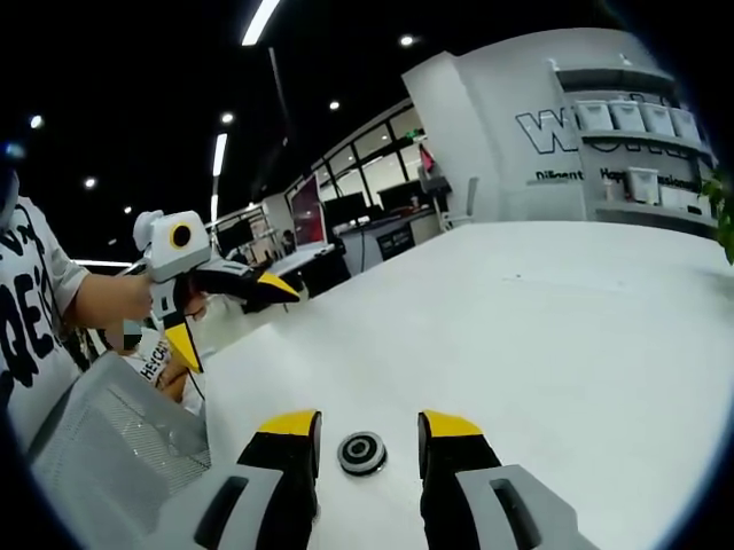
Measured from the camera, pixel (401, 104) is 277.6 centimeters away.
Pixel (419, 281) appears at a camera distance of 56.8 centimeters.
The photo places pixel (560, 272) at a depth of 38.0 centimeters.
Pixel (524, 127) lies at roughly 154.2 centimeters from the camera.
